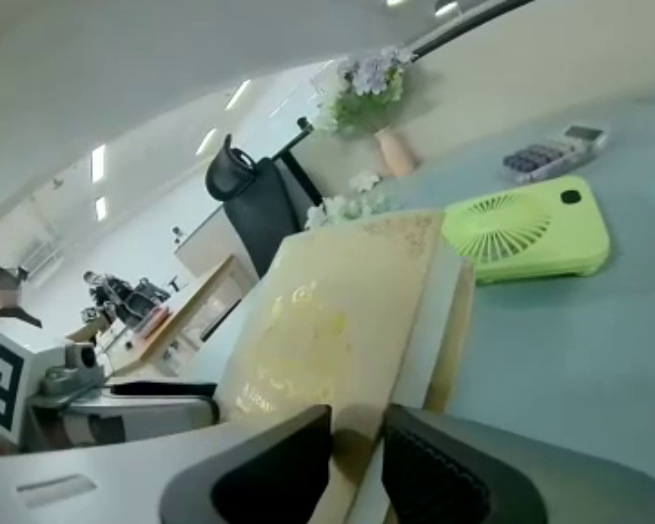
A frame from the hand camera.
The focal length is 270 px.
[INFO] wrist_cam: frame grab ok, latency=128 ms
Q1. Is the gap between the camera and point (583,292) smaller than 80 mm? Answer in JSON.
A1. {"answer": false}

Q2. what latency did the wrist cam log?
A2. 128 ms

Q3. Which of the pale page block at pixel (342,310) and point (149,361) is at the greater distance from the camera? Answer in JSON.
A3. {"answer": "point (149,361)"}

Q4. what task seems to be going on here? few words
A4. Gripping or placing a book

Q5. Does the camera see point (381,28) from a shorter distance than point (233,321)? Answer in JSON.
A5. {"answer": false}

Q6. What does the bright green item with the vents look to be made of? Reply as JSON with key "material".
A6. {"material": "plastic"}

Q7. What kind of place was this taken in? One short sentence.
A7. It looks like an indoor office or lab space with ceiling lights.

